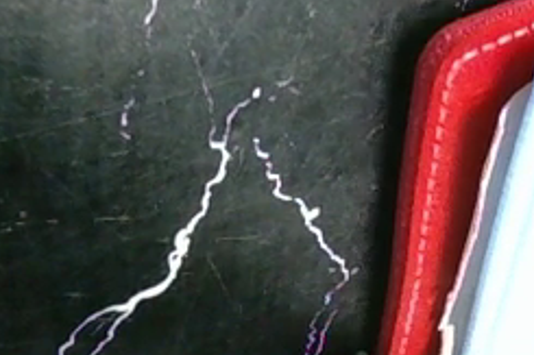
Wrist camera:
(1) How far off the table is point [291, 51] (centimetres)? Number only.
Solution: 0.0
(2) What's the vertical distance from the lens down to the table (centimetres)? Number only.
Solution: 6.7
